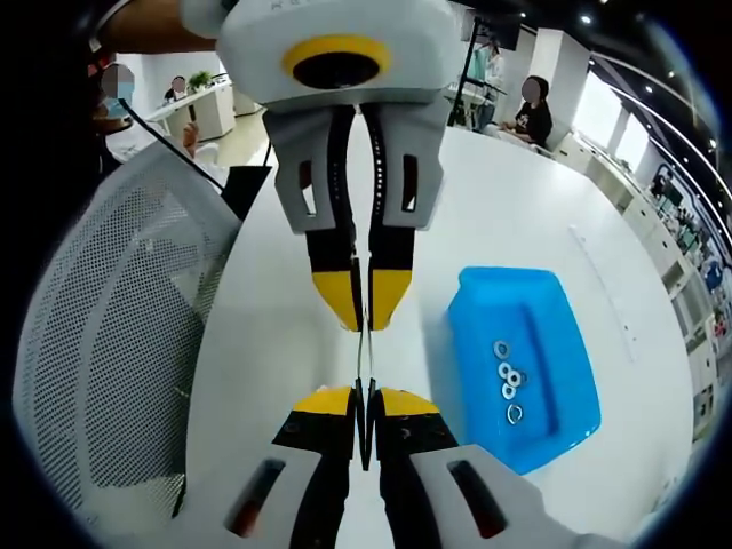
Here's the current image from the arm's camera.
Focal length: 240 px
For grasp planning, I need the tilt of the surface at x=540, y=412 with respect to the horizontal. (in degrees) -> 1
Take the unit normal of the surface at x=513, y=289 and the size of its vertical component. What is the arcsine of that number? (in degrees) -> 5
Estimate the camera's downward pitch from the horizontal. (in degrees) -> 52
